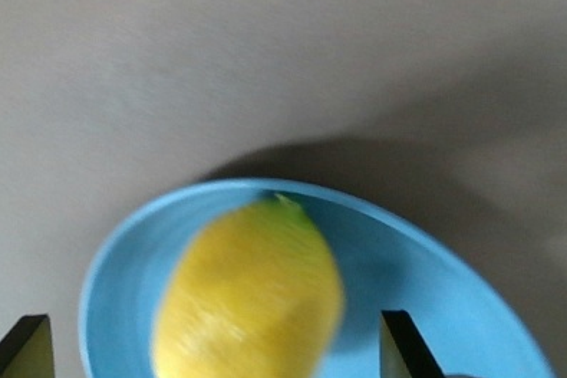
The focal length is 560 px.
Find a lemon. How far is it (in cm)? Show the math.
Location: (249, 322)
Edges: (171, 276), (325, 353)
Size in the image = √((325 - 171)² + (353 - 276)²) = 172 px
True size ≈ 5.8 cm
Depth = focal length · true size / size in the image = 560 · 5.8 / 172 = 18.9 cm
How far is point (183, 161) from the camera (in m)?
0.239
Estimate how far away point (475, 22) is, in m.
0.179
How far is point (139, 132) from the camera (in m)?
0.243
